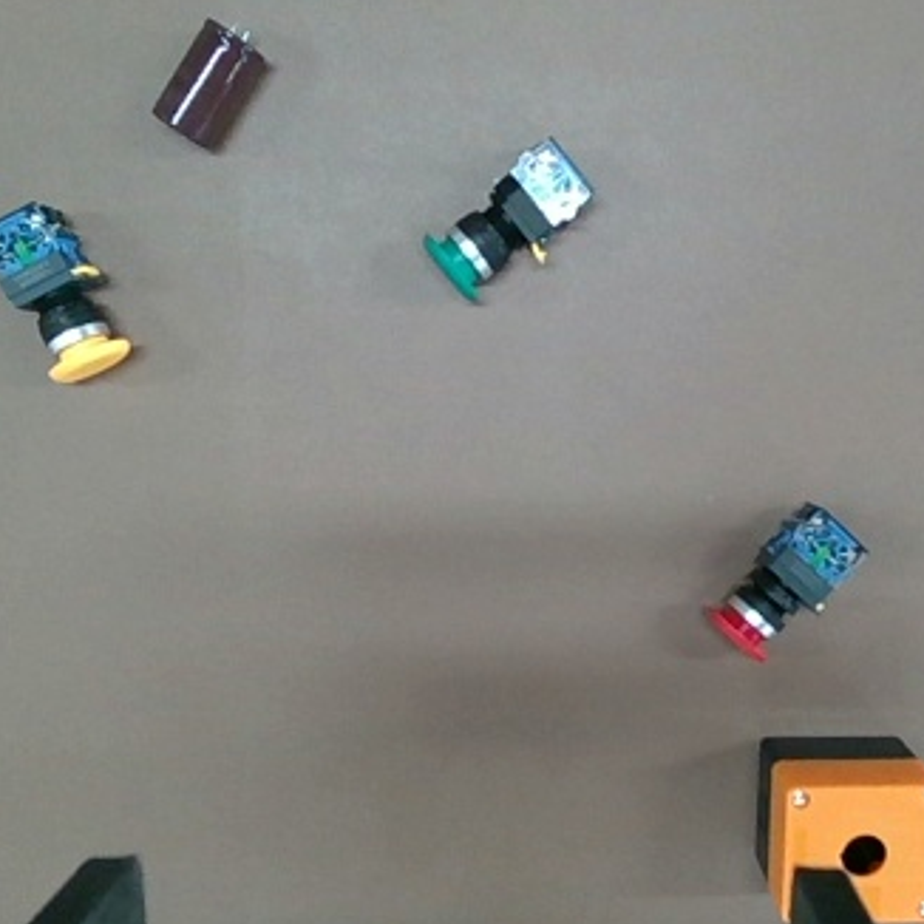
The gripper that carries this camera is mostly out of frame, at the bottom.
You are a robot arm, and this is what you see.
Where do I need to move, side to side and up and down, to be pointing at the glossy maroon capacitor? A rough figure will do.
Needs 134 mm left and 212 mm up to point at the glossy maroon capacitor.

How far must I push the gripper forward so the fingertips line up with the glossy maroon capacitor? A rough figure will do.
360 mm along the approach axis.

